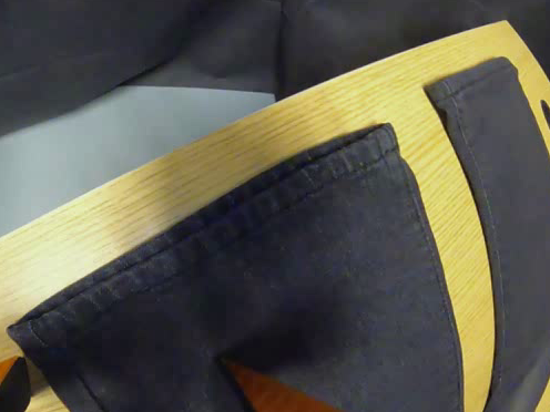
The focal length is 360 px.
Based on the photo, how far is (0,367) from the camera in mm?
91

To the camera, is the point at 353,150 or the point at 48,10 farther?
the point at 48,10

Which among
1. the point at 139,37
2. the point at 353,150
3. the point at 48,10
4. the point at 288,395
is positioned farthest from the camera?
the point at 139,37

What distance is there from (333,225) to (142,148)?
74.6cm

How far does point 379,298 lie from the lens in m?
0.162

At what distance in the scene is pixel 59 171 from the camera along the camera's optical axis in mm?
711

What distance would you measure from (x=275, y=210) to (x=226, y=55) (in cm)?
73.4

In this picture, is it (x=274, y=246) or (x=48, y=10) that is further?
(x=48, y=10)

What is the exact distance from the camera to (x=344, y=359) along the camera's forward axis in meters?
0.155

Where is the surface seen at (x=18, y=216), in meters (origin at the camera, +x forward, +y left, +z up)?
(0.664, 0.588, -0.023)

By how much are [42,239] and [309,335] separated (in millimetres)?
120

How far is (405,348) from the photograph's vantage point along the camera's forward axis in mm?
171

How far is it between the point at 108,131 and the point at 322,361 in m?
0.794

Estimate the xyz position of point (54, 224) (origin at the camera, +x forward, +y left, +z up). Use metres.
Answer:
(0.110, 0.079, -0.007)

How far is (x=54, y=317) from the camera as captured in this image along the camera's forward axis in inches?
4.17

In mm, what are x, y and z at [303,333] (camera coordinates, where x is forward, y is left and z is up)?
(146, -16, -61)

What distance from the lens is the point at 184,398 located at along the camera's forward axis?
126 millimetres

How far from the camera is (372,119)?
0.167 meters

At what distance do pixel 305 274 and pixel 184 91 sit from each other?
82.5cm

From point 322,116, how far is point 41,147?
787 mm

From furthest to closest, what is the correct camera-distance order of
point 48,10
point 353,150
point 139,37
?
point 139,37
point 48,10
point 353,150

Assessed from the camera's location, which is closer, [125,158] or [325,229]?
[325,229]

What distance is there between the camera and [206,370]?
13.0cm
